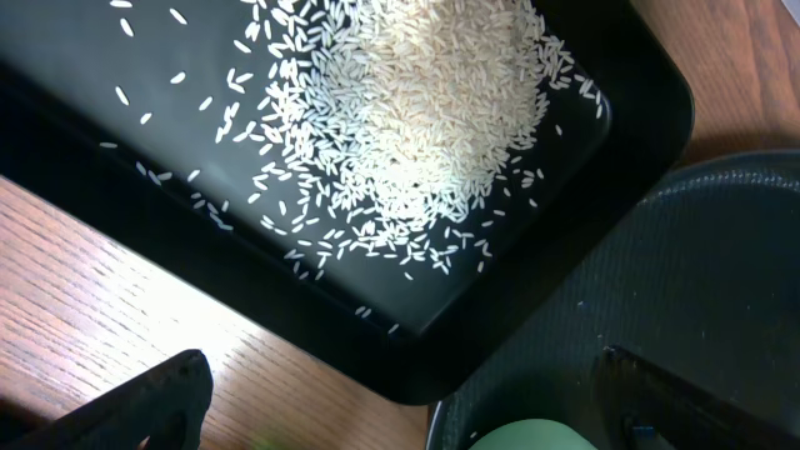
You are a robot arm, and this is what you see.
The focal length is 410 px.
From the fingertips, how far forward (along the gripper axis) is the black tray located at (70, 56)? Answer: Approx. 96 millimeters.
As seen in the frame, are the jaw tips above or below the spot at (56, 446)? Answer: Above.
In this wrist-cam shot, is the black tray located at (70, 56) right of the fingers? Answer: no
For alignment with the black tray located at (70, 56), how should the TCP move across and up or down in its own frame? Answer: 127 millimeters to the left, 63 millimeters up.
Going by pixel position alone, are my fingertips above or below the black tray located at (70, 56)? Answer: Below.
